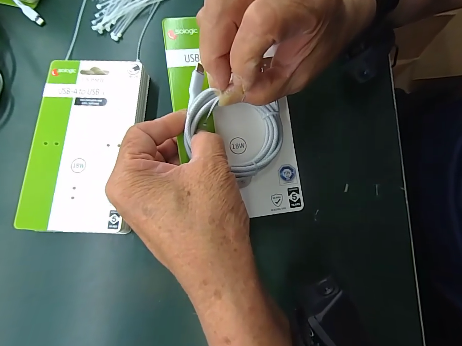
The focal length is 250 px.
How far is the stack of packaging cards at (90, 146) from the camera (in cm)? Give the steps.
Edges: (94, 60), (70, 232)
Physical size: about 18.0 cm
Size in the image = sqrt((94 - 70)^2 + (232 - 60)^2) = 174 px
Distance from the camera = focal length * physical size / size in the image = 250 * 18.0 / 174 = 25.9 cm
